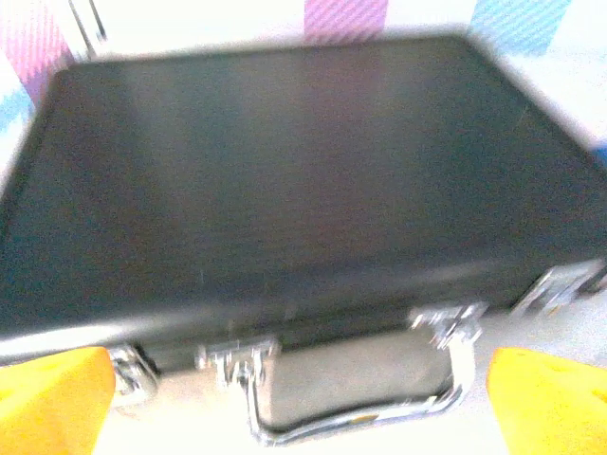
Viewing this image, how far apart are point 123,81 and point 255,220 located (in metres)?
0.14

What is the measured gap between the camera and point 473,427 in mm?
165

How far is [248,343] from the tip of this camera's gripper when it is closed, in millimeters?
63

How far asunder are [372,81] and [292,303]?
0.509 ft

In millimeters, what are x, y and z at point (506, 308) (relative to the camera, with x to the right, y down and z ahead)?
(102, 39, 180)

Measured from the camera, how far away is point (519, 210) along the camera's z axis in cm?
16.1

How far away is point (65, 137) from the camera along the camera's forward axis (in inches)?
7.46

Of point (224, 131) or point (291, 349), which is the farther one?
point (224, 131)

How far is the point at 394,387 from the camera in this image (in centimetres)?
17.3

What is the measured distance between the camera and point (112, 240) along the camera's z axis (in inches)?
5.84

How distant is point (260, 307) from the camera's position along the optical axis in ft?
0.45

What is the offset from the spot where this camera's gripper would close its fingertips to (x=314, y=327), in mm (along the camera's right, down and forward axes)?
(6, 6, 61)

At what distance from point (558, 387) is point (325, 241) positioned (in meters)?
0.09

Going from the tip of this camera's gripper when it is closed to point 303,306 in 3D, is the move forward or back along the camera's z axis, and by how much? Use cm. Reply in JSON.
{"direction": "forward", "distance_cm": 4.8}

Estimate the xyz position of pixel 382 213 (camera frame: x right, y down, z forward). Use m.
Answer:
(0.036, -0.006, 0.159)

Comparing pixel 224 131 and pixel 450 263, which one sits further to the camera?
pixel 224 131

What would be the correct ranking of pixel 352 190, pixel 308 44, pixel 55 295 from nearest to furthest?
pixel 55 295 → pixel 352 190 → pixel 308 44

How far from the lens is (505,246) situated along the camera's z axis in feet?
0.50

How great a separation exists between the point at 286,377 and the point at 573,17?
0.44m

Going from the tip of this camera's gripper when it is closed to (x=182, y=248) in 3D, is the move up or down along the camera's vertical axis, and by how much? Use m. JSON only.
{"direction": "up", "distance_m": 0.027}

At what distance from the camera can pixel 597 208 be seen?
16.2cm

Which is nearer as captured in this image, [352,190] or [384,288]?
[384,288]

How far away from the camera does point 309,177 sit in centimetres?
17.2

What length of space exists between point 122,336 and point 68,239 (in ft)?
0.16

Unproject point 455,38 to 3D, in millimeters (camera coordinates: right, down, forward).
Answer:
(113, -137, 265)

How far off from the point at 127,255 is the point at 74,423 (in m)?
0.07

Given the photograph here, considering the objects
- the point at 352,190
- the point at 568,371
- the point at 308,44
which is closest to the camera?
the point at 568,371
